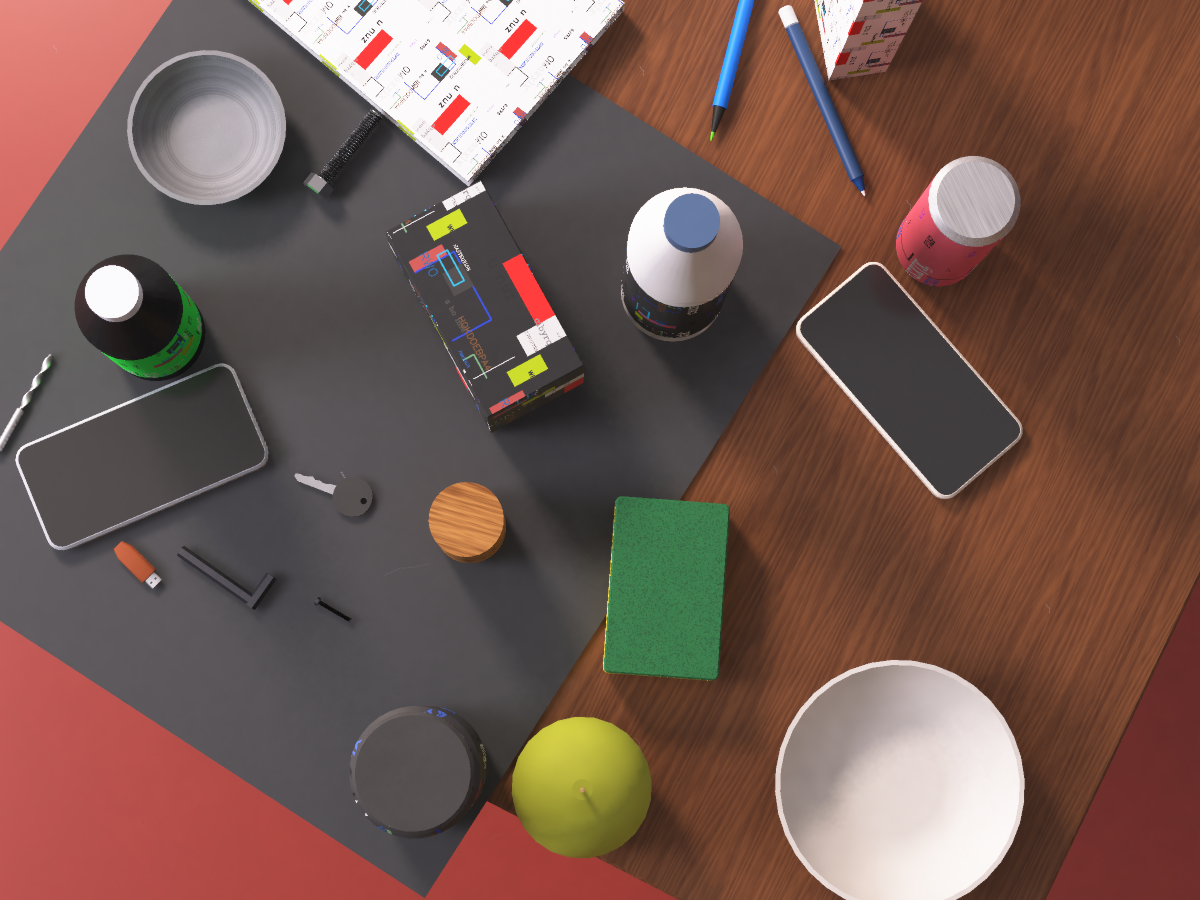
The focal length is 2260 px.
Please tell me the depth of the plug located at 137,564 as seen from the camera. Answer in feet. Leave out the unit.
4.6
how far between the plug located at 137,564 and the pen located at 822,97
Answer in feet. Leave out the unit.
1.7
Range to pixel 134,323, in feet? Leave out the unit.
4.2
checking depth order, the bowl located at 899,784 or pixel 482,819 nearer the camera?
bowl located at 899,784
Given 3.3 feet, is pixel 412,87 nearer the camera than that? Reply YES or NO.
NO.
